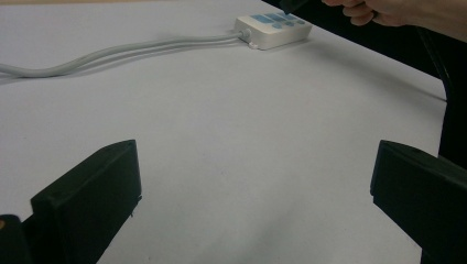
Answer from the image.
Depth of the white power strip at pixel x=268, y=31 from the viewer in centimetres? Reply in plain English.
37.1 cm from the camera.
